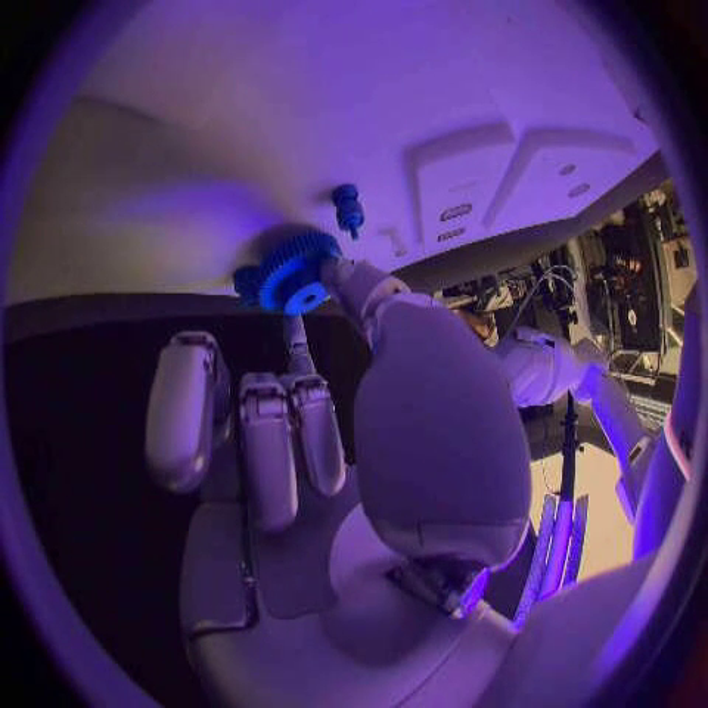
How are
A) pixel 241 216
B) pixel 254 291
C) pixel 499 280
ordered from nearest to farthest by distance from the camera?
1. pixel 241 216
2. pixel 254 291
3. pixel 499 280

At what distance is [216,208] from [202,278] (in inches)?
2.50

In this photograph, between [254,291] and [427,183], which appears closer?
[427,183]

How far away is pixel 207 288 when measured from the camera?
5.09 inches

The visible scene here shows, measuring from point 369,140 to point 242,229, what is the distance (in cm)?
7.1

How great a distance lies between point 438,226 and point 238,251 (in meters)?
0.139

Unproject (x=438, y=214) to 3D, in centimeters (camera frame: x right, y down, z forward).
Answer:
(5.9, -7.4, 11.1)

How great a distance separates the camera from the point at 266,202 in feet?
0.255

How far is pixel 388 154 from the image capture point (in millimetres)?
69

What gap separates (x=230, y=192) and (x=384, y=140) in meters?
0.064

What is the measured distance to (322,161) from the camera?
66 mm

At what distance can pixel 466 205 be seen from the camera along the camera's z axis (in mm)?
105

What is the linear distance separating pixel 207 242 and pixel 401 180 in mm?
106

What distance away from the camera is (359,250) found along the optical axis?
0.517 feet

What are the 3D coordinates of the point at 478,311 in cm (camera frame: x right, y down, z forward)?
(102.0, -26.5, 135.8)

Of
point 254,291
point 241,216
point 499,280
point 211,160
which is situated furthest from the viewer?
point 499,280

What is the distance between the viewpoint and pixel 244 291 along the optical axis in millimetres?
125

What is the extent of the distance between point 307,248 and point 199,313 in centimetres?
16.9

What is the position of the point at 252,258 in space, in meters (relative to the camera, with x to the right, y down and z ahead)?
(-0.064, -0.051, 0.118)

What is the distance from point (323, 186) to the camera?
8.0 cm

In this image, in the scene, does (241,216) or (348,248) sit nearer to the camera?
(241,216)

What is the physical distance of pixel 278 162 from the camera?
0.060 m
